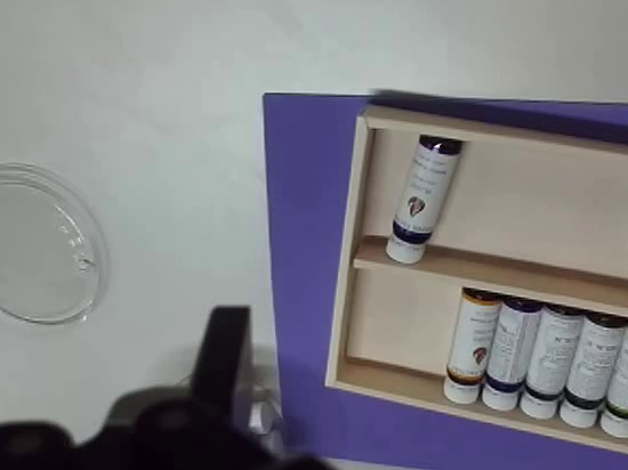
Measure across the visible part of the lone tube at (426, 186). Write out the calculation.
True span ~ 7.8 cm
Edge pixels: (403, 262), (442, 138)
Apparent span = sqrt((442 - 403)**2 + (262 - 138)**2) = 130 px
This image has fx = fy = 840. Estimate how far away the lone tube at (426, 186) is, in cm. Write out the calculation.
Depth = focal length * true span / apparent span = 840 * 7.8 / 130 = 50.4 cm
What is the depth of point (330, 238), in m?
0.520
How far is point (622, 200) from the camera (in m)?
0.470
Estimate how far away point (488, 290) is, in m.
0.483
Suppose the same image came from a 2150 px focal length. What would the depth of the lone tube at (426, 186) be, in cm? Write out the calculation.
Depth = focal length * true span / apparent span = 2150 * 7.8 / 130 = 129.0 cm
